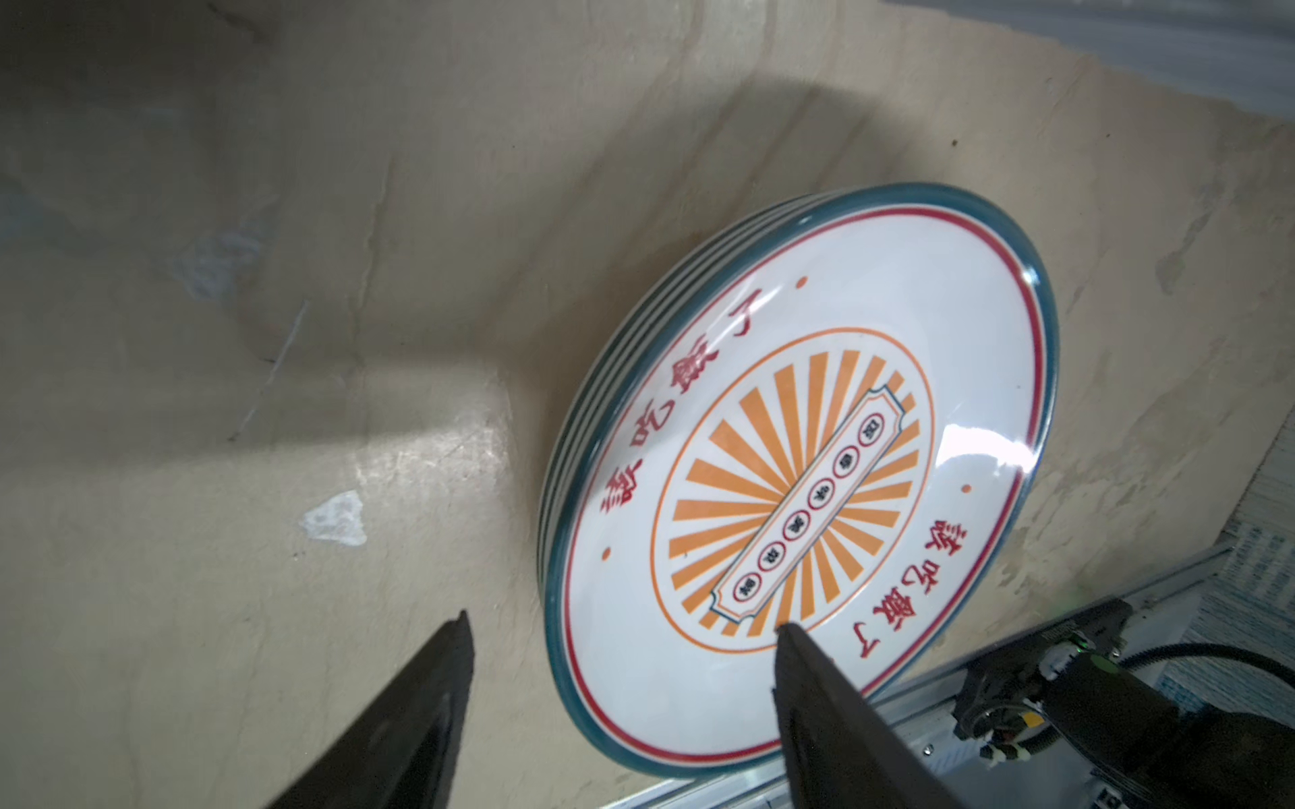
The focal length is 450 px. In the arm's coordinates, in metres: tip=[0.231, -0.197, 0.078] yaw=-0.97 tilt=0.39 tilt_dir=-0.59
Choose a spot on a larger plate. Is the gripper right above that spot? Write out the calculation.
Larger plate: pixel (798, 450)
Spot straight below the gripper: (578, 562)
Gap right in the picture ≈ 0.084 m
Gap up in the picture ≈ 0.009 m
Picture right, in the arm's axes = (cos(yaw), sin(yaw)) = (cos(-0.97), sin(-0.97)) = (0.565, -0.825)
Picture up, in the arm's axes = (-sin(yaw), cos(yaw)) = (0.825, 0.565)
Move = gap right * picture right + gap up * picture up = 0.084 * (0.565, -0.825) + 0.009 * (0.825, 0.565) = (0.055, -0.064) m
Target = tip + move = (0.231, -0.197) + (0.055, -0.064) = (0.286, -0.261) m
Distance to move = sqrt(0.055^2 + (-0.064)^2) = 0.084 m
Lined up (within 0.02 m)? 0.084 >= 0.02, so no
